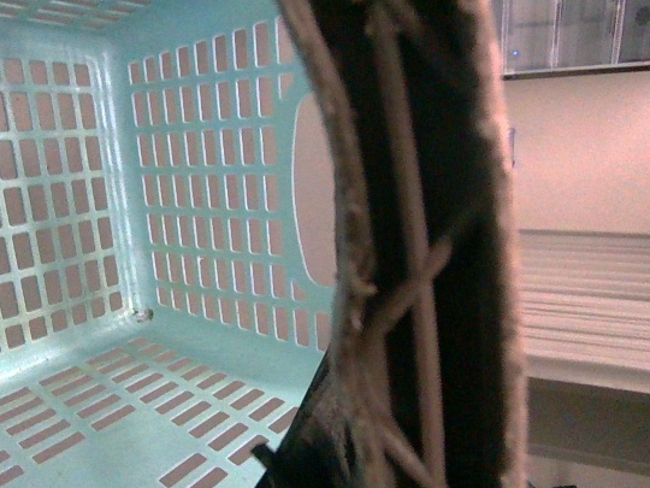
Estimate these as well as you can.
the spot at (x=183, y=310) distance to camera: 334 mm
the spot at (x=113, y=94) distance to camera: 312 mm
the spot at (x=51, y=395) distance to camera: 277 mm
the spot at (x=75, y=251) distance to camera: 310 mm
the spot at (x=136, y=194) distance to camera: 329 mm
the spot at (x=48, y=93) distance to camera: 282 mm
